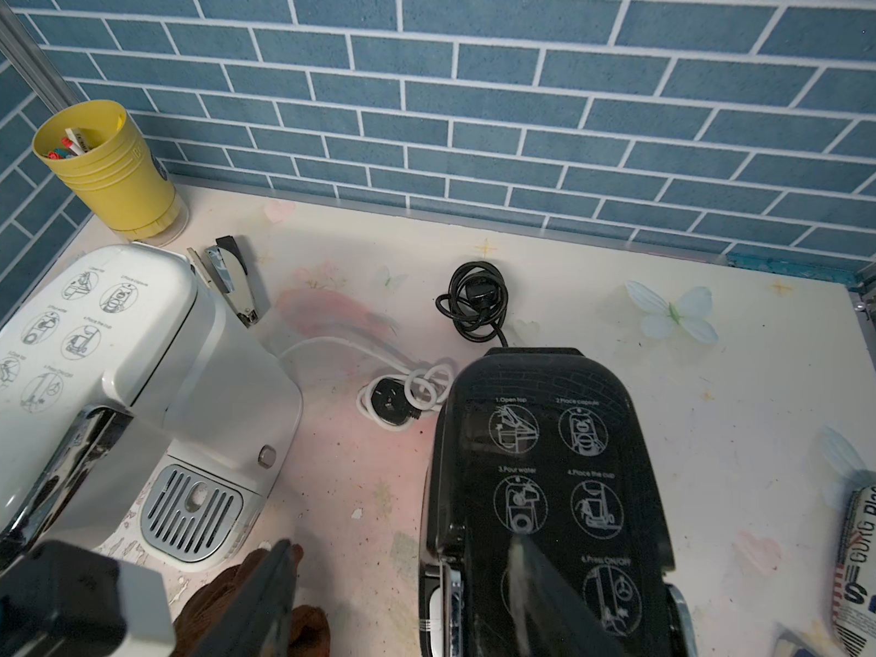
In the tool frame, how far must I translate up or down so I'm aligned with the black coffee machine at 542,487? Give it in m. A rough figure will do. Shift 0.04 meters down.
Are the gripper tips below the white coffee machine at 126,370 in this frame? Yep.
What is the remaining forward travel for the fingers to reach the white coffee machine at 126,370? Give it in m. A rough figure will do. Close to 0.13 meters.
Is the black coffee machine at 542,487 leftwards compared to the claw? Nope.
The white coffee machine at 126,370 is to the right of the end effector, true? Nope.
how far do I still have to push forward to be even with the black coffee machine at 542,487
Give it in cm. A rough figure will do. The black coffee machine at 542,487 is 6 centimeters ahead.
